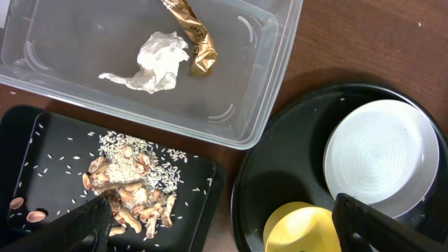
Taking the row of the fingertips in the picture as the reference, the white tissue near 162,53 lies above it.
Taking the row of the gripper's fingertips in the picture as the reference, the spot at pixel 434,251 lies below it.
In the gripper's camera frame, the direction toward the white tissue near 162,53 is up.
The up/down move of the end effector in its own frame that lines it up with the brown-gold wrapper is 3 centimeters up.
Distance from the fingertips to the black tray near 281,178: 27 centimeters.
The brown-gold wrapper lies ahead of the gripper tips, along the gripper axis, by 23 centimeters.
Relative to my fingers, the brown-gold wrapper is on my left.
